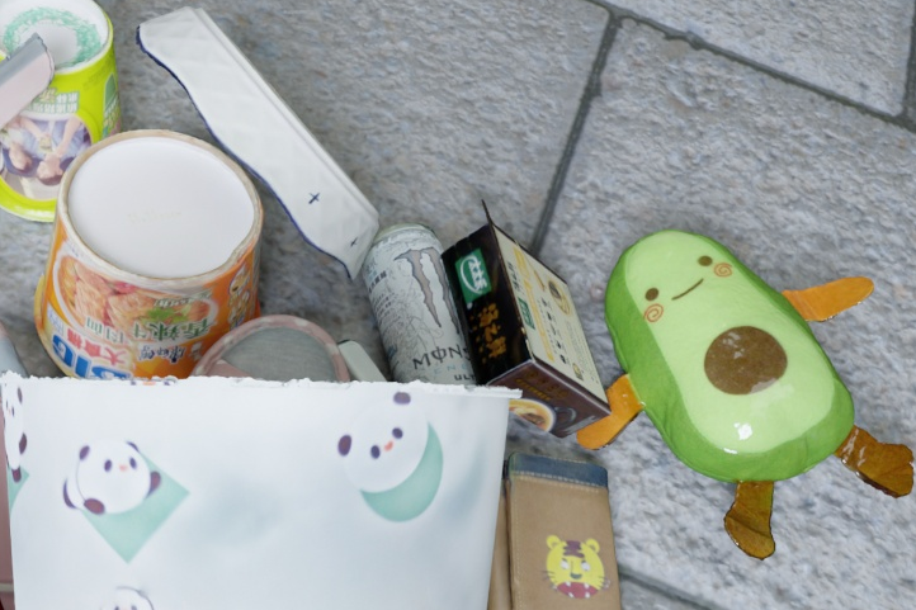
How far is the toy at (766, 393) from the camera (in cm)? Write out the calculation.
Opposite edges: (579, 443), (906, 446)
Physical span ≈ 21.9 cm
Span in pixels = sqrt((906 - 579)^2 + (446 - 443)^2) = 327 px
Focal length ≈ 1160 px
Distance = focal length * physical span / span in pixels = 1160 * 21.9 / 327 = 77.7 cm
